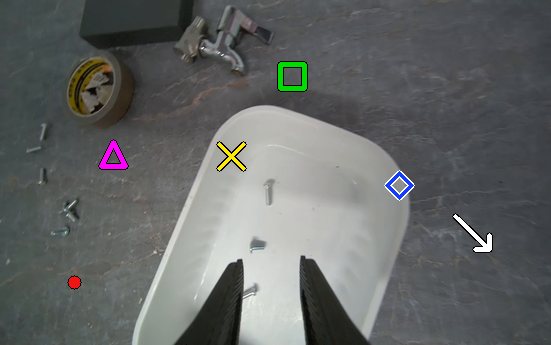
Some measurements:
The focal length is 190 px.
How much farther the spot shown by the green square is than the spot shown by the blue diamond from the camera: 9.8 centimetres.
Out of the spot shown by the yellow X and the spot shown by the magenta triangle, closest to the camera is the spot shown by the yellow X.
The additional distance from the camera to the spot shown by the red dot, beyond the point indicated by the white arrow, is 7.1 centimetres.
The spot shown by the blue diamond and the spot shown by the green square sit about 16.6 centimetres from each other.
